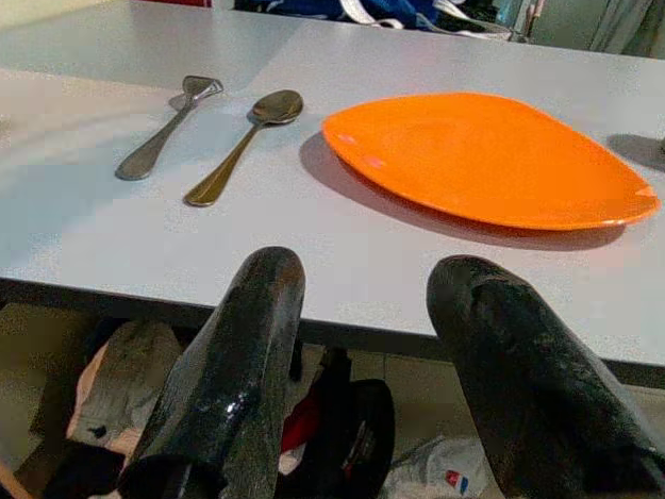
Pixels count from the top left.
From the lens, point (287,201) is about 26.6 centimeters away.
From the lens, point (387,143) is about 33.8 centimeters away.
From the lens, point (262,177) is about 28.7 centimeters away.
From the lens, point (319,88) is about 43.8 centimeters away.
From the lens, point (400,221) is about 25.8 centimeters away.
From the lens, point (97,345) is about 70.3 centimeters away.
